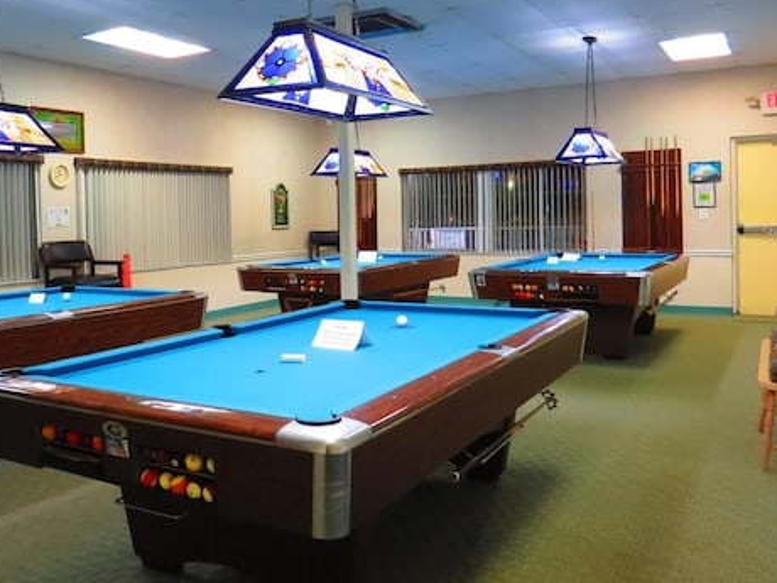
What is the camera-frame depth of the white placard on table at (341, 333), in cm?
276.2
